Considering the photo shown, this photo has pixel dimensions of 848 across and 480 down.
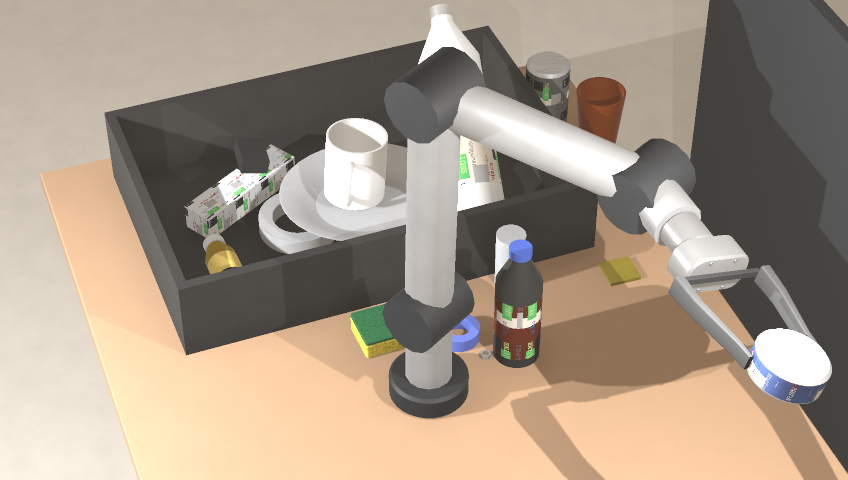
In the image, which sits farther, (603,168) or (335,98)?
(335,98)

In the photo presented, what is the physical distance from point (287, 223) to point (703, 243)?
0.81m

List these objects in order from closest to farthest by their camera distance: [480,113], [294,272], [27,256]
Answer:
[480,113], [294,272], [27,256]

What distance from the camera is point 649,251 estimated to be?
2.62m

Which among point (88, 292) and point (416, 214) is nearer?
point (416, 214)

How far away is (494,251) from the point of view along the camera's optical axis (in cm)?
255.9

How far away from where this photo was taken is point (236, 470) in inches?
91.22

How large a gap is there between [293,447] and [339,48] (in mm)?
1919

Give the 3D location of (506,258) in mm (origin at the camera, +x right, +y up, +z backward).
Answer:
(112, -25, -2517)

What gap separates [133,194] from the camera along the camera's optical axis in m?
2.58

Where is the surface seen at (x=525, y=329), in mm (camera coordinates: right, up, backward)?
(132, -116, -2403)

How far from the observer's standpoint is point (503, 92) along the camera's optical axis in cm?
279.3

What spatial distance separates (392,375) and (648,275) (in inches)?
16.64

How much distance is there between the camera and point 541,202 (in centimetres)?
253.1

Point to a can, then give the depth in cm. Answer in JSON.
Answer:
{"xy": [789, 366], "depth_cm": 190.9}

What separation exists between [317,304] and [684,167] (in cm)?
61.1

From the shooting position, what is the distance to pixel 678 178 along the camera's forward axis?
2102mm

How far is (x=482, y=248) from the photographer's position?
2.55 metres

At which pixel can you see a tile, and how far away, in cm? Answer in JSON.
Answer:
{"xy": [619, 271], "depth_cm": 258.2}
